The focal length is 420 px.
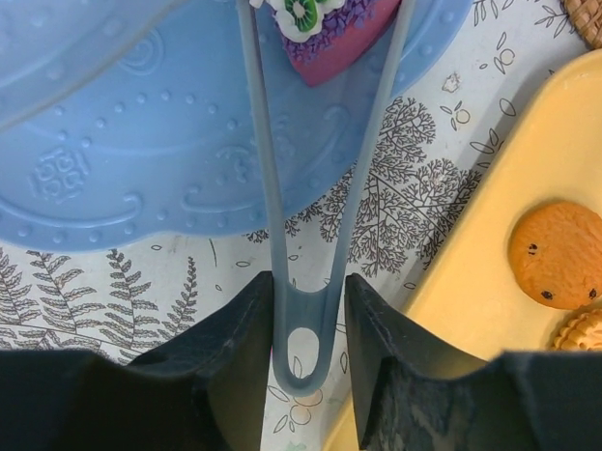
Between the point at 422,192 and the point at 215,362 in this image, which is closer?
the point at 215,362

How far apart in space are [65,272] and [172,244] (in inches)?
1.92

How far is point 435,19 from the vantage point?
145mm

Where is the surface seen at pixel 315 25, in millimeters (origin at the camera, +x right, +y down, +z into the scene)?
(5, -62, 131)

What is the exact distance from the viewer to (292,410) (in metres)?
0.18

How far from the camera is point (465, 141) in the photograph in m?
0.17

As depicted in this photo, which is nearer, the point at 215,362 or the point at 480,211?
the point at 215,362

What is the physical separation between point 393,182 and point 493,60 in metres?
0.06

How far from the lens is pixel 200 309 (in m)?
0.18

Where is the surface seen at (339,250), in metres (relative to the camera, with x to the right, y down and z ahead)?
(0.015, 0.009, 0.157)

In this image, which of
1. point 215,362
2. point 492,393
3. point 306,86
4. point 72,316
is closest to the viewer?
point 492,393

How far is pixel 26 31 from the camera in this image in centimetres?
6.2

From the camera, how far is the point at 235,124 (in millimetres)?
168

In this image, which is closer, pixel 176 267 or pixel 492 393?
pixel 492 393

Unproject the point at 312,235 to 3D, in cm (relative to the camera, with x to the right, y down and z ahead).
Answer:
(0.5, 0.4, 17.4)

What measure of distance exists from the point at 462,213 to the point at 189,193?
10.6 centimetres

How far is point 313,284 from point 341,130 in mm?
64

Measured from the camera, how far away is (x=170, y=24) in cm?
16.6

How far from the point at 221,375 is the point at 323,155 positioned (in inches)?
4.10

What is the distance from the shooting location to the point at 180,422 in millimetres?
51

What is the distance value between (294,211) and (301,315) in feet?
0.12

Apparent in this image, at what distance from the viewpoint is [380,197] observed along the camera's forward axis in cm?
17.1

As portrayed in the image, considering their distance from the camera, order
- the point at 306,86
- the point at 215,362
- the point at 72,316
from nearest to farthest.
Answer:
the point at 215,362 → the point at 306,86 → the point at 72,316
